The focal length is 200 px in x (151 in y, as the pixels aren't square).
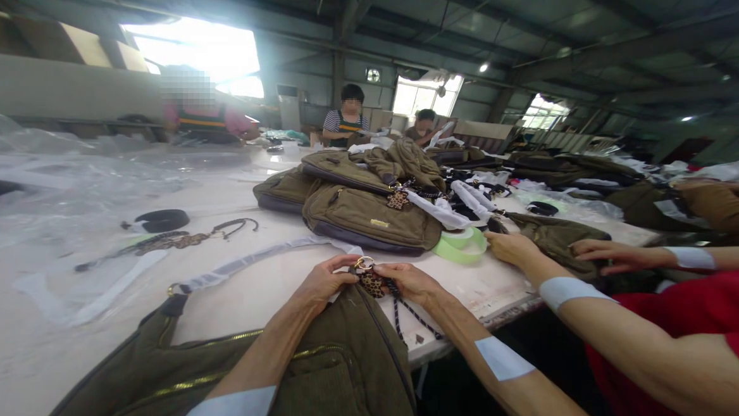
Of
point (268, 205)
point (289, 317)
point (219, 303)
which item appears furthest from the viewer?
point (268, 205)

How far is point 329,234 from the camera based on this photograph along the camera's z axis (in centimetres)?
41.9

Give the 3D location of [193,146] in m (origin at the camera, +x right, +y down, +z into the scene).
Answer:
(-1.069, -0.496, 1.214)

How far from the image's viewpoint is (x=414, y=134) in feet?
6.960

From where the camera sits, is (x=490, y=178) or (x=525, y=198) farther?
(x=490, y=178)

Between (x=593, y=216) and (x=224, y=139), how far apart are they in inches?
79.76

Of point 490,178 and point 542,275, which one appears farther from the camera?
point 490,178

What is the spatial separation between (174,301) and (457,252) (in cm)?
51.1

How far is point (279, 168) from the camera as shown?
1064mm

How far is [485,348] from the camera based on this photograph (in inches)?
9.76

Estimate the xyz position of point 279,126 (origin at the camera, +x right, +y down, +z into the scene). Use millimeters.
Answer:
(-2872, -3418, 6339)

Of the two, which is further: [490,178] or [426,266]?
[490,178]

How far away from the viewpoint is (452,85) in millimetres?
6663

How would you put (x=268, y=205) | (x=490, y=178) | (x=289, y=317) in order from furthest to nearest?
1. (x=490, y=178)
2. (x=268, y=205)
3. (x=289, y=317)

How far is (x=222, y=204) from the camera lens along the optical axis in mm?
625

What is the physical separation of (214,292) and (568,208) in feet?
4.046

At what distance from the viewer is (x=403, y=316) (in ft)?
1.039

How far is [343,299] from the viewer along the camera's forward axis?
30.1 centimetres

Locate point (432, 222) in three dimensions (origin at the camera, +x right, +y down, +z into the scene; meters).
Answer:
(0.157, 0.047, 0.489)

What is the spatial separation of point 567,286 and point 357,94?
200.8cm

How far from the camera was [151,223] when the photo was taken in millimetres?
488

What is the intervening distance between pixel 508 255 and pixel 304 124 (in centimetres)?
760.5

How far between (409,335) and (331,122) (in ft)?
6.442
